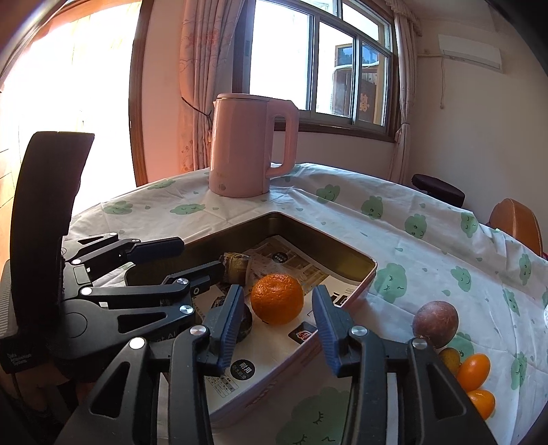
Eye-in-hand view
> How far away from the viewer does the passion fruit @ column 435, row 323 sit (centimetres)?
Approx. 12.7 centimetres.
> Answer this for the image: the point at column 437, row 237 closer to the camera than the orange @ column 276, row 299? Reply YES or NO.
NO.
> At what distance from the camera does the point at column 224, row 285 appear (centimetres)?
Approx. 21.2 centimetres.
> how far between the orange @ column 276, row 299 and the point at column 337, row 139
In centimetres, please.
Approx. 158.5 centimetres.
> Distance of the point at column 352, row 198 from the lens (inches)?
Approx. 15.5 inches.
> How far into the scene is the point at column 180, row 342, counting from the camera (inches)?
Approx. 2.6 inches.
